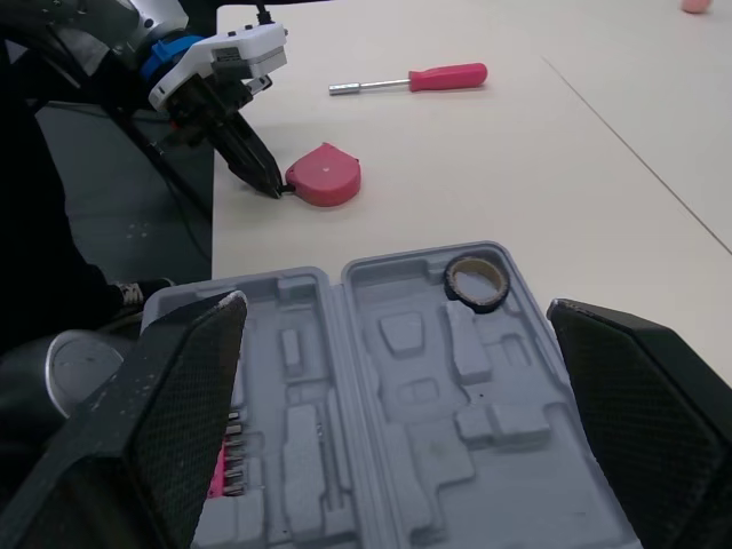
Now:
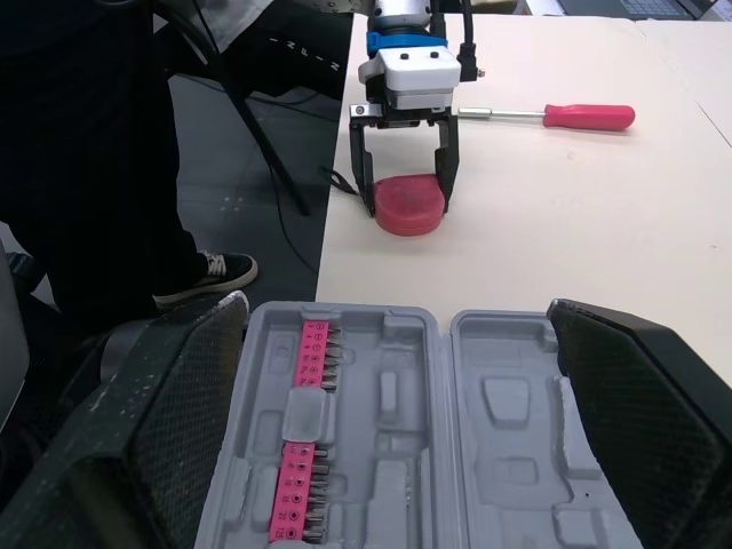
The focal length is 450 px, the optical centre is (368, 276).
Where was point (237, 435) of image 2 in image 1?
hidden
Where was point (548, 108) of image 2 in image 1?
[411, 74]
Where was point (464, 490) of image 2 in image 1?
[372, 416]
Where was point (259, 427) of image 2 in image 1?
hidden
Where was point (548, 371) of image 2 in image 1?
[437, 300]
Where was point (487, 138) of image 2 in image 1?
[360, 110]
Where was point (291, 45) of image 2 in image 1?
hidden
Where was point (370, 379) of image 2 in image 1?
[273, 341]
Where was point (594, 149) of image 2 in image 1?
[457, 105]
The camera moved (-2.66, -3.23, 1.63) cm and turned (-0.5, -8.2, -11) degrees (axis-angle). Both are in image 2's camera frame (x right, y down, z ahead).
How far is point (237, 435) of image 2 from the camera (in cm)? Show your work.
Match in image 1: hidden, so can't triangulate
Estimated depth ~ 24.2 cm
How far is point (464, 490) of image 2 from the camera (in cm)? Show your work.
Match in image 1: (372, 416)
Lens distortion: small
Without the rotation = (372, 416) rotated by (0.5, 8.2, 11) degrees = (410, 417)
Shift in y = 417 - 490 = -73 px
Pixels from centre = 417 - 276 = 141 px
Depth = (focal length * move down - pixels from centre * move ahead) / shift = (450 * (-3.23) - 141 * 1.63) / (-73) = (-1453.5 - 229.83) / (-73) = -1683.33 / (-73) = 23.1 cm
